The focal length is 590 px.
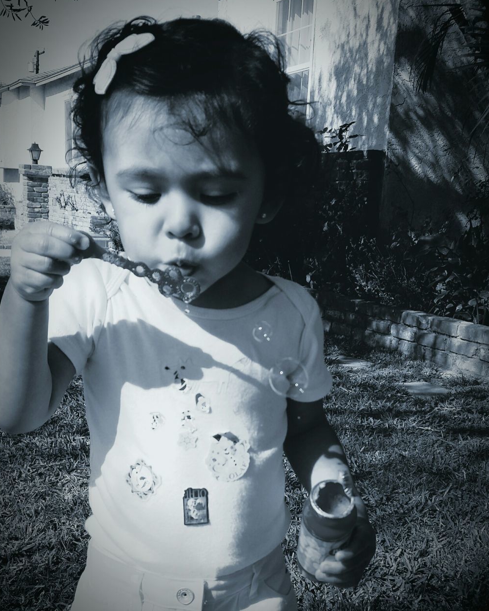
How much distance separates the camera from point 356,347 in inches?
98.2

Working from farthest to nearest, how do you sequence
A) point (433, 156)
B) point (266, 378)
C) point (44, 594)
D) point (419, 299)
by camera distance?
point (419, 299)
point (433, 156)
point (44, 594)
point (266, 378)

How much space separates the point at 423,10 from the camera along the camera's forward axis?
1720 millimetres

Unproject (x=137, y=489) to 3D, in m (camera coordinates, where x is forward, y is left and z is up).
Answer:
(0.61, 0.11, -0.19)

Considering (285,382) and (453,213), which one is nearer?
(285,382)

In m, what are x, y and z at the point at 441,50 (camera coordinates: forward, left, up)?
(1.90, -0.63, 0.82)

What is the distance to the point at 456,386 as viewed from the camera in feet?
7.38

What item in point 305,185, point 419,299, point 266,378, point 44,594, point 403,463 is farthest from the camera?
point 419,299

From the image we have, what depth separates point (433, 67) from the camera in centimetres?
189

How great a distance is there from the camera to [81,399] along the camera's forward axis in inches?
72.5

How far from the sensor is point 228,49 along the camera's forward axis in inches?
23.6

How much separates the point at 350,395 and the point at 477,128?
41.1 inches

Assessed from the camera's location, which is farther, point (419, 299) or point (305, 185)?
point (419, 299)

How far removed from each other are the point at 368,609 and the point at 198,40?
101 centimetres

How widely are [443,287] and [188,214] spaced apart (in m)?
2.46

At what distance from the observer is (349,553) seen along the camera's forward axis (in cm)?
61

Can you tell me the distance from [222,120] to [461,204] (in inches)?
103

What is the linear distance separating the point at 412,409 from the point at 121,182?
1647 mm

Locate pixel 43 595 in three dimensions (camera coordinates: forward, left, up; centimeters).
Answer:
(108, 37, -53)

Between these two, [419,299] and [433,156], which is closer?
[433,156]

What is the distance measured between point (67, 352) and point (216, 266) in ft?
0.56

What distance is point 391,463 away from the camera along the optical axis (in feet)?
5.22

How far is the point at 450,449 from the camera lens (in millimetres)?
1723
